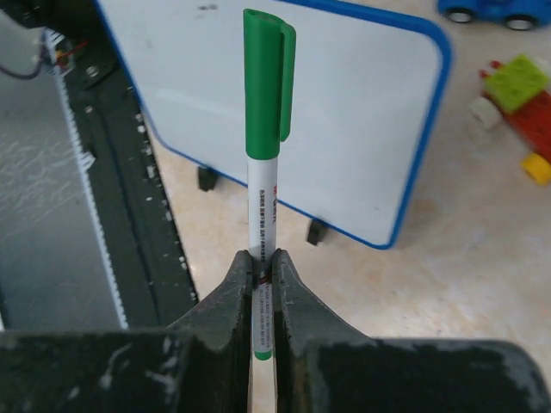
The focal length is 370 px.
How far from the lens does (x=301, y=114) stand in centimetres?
27.5

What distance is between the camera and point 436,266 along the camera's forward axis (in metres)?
0.346

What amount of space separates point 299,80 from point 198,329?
0.695 ft

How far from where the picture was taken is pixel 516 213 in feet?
1.053

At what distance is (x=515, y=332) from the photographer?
31.8 cm

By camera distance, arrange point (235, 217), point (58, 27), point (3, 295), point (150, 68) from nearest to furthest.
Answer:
point (150, 68) → point (235, 217) → point (58, 27) → point (3, 295)

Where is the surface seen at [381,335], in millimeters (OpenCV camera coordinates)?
(105, 127, 364)

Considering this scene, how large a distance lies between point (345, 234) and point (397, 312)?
0.299ft

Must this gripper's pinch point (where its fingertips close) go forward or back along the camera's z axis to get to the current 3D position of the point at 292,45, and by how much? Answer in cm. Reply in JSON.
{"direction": "back", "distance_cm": 4.8}

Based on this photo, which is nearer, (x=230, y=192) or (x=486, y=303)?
(x=486, y=303)

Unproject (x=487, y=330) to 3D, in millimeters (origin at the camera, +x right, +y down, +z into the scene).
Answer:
(188, 110, 326)

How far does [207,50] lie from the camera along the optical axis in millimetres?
282

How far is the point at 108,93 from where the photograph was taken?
52.6 centimetres

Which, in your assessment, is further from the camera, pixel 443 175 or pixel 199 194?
pixel 199 194

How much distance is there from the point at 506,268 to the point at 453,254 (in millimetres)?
44

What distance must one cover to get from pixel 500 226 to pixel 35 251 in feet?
2.052

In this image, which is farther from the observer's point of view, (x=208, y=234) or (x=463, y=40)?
(x=208, y=234)

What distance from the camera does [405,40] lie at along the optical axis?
190 mm

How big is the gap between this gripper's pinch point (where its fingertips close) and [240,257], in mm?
23

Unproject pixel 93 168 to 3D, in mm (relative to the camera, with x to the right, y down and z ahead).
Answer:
(-260, -55, 529)

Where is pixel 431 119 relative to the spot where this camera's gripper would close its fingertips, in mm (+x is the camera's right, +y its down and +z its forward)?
(95, -72, 67)

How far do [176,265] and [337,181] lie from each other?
25.6cm

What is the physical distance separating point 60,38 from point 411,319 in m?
0.628

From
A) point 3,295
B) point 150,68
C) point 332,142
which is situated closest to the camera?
point 332,142

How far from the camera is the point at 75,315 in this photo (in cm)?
53.4

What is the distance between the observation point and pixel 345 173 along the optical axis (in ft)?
0.969

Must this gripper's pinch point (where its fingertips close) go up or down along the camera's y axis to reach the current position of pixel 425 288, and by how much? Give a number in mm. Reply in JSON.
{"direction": "down", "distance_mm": 56}
